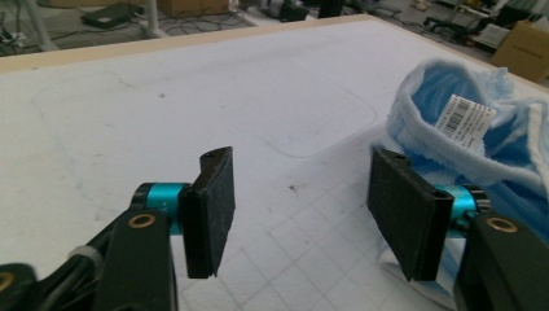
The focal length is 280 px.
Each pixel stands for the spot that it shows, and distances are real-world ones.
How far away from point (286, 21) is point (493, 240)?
8.327 ft

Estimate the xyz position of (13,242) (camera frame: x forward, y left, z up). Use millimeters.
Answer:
(146, 137, -46)

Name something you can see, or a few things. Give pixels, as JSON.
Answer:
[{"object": "towel", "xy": [479, 130]}]

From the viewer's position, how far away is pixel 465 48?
272.8cm

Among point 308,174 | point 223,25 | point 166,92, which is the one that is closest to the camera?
point 308,174

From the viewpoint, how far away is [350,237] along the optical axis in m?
0.183

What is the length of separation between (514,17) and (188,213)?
378.7 centimetres

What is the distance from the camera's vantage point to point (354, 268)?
0.547ft

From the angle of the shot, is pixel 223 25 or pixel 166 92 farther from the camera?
pixel 223 25

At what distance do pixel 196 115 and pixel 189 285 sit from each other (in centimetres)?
15.1

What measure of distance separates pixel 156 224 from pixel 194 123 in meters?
0.188

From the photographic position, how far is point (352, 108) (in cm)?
30.8

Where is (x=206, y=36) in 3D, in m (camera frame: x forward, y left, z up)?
(0.397, 0.097, 0.168)

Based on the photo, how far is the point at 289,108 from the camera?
0.287 metres

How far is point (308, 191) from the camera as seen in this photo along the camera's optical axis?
20.8 centimetres

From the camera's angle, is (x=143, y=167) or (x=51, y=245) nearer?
(x=51, y=245)

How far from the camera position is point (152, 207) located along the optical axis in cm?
7.2

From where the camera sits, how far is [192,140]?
8.93 inches
